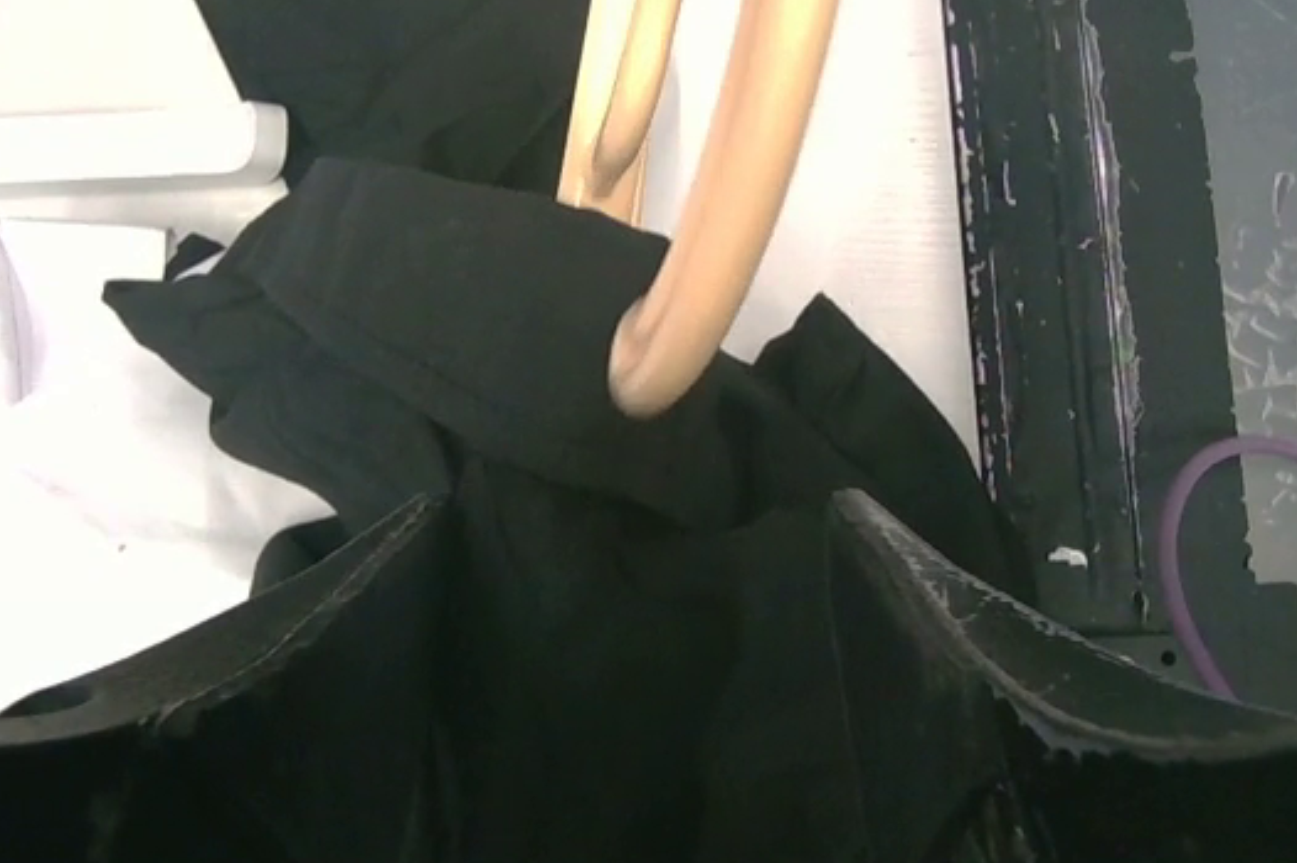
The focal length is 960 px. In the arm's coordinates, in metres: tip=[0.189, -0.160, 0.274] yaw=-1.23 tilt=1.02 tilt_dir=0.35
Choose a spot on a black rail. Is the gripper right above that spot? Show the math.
Black rail: pixel (1076, 198)
Spot straight below the gripper: (673, 531)
Offset right in the image ≈ 0.177 m
Offset up in the image ≈ 0.145 m
Image right, in the arm's axes = (cos(yaw), sin(yaw)) = (cos(-1.23), sin(-1.23)) = (0.334, -0.942)
Image up, in the arm's axes = (-sin(yaw), cos(yaw)) = (0.942, 0.334)
Move = offset right * image right + offset up * image up = 0.177 * (0.334, -0.942) + 0.145 * (0.942, 0.334) = (0.196, -0.118) m
New position = tip + move = (0.189, -0.160) + (0.196, -0.118) = (0.385, -0.278) m
Distance to move = sqrt(0.196^2 + (-0.118)^2) = 0.229 m
Lined up (within 0.02 m)? 0.229 >= 0.02, so no
